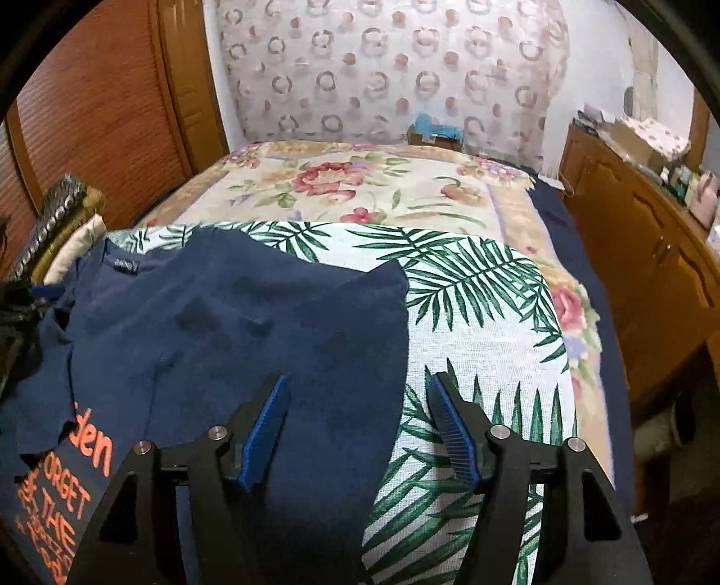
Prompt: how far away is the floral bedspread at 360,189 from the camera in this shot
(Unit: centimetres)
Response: 77.7

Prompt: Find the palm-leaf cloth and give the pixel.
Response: 486,315

